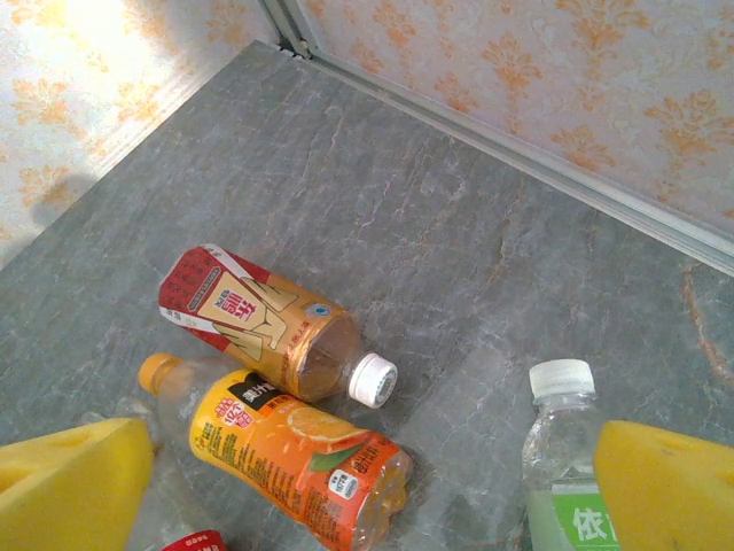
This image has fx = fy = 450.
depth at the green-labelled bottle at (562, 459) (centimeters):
21.1
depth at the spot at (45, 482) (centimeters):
6.5
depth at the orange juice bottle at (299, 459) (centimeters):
24.0
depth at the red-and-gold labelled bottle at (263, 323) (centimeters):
28.4
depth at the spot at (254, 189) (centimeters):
44.1
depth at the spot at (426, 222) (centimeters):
35.8
